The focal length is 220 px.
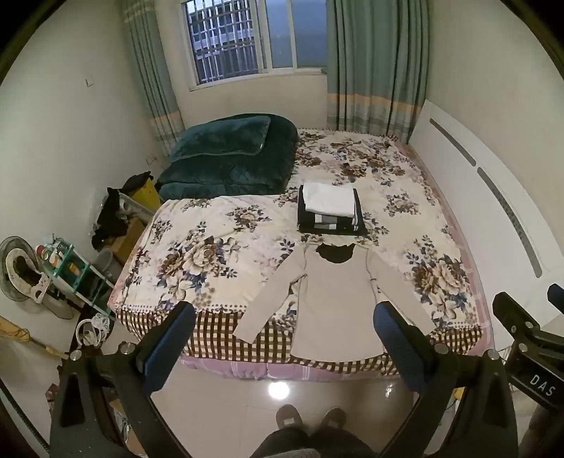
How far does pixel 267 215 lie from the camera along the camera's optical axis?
43.03 inches

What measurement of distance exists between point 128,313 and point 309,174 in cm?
126.4

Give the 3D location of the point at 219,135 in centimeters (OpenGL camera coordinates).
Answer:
(-42.7, 68.8, -127.7)

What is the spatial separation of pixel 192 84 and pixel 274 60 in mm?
872

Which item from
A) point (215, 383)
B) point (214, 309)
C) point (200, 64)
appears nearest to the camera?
point (214, 309)

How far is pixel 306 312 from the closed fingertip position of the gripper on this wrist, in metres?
0.668

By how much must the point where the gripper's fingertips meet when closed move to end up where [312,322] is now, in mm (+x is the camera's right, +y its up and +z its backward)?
(103, -262, -591)

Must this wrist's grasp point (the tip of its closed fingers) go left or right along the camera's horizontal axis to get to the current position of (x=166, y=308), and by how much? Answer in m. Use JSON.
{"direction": "left", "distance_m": 0.500}

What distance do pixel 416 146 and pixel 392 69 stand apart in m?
0.706

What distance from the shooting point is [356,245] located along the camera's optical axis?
94.3cm

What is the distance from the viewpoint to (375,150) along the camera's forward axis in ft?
4.712

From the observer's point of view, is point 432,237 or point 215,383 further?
point 215,383

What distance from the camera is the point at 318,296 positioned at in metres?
0.794

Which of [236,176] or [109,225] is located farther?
[109,225]

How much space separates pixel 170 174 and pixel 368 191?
1249 mm

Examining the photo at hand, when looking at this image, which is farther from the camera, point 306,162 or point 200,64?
point 200,64

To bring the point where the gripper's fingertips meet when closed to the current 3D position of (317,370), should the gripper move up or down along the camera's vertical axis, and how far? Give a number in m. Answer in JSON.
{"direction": "down", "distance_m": 0.422}

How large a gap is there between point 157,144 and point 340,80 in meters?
2.092

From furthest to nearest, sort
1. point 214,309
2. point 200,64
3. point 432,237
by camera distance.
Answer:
point 200,64 > point 432,237 > point 214,309

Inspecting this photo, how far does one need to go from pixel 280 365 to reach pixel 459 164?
1.470 meters

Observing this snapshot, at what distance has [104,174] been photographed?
1418 millimetres

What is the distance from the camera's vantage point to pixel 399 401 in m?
0.828

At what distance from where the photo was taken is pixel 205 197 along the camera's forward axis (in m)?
1.239

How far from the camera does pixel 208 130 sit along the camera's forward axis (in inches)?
51.72

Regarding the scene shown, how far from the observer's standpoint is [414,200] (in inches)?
42.57

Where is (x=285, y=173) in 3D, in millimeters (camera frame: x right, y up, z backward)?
(12, 377, -1216)

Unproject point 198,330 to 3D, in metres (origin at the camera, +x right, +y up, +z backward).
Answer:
(-0.324, -0.353, -0.731)
